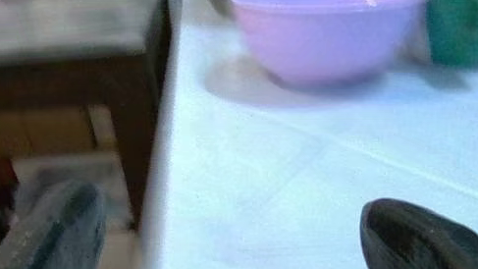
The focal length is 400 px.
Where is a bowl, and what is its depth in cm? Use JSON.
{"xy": [321, 29], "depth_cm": 26.0}
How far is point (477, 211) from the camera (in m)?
0.18
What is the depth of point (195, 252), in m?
0.17
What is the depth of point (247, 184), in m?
0.21
